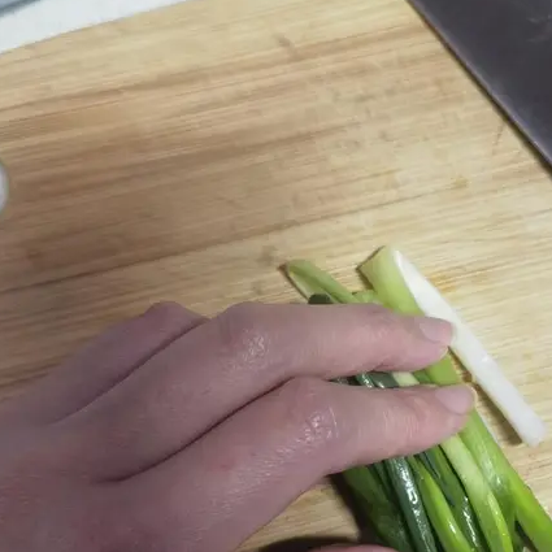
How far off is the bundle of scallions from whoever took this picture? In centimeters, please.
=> 31.4 cm
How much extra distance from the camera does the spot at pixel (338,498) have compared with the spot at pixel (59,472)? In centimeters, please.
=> 4.9 cm
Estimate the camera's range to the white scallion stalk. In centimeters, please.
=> 33.1 cm
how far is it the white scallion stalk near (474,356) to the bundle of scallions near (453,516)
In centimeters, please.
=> 4.4 cm
